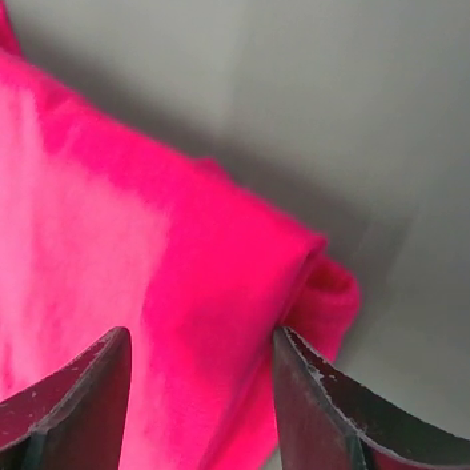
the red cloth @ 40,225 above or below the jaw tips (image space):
above
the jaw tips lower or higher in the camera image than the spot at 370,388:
higher
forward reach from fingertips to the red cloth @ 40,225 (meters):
0.05
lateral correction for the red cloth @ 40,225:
left
